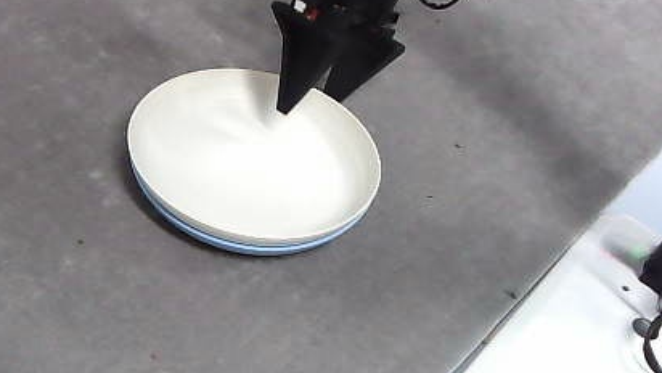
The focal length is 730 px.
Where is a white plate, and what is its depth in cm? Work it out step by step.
Position in the image: (257, 176)
Opposite edges: (134, 114), (370, 202)
Apparent size = √((370 - 134)² + (202 - 114)²) = 252 px
Real size ≈ 20.0 cm
Distance = focal length × real size / apparent size = 730 × 20.0 / 252 = 57.9 cm
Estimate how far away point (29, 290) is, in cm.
51.0
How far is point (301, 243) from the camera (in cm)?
54.7
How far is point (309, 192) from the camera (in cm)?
58.6
